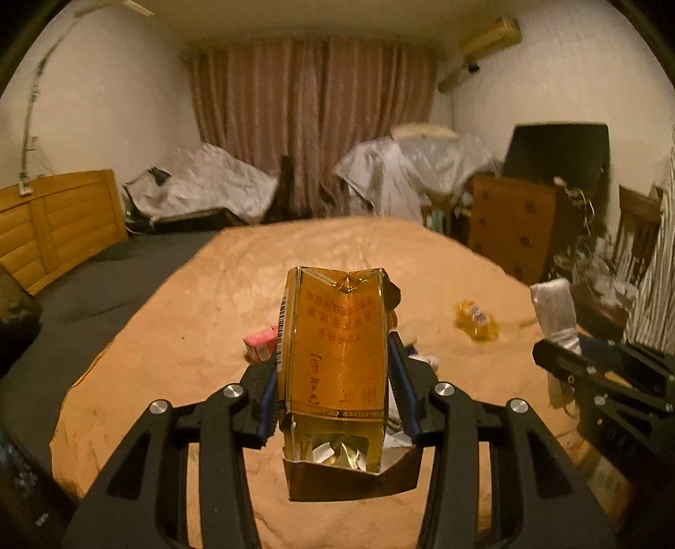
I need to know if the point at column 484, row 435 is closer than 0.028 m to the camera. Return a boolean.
False
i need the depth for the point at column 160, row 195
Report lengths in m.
Approx. 1.592 m
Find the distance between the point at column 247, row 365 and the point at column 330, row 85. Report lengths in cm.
Approx. 273.9 cm
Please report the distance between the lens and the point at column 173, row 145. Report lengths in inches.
Approx. 78.6 in
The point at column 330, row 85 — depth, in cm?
Approx. 212.2 cm
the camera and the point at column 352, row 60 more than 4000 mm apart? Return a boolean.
False
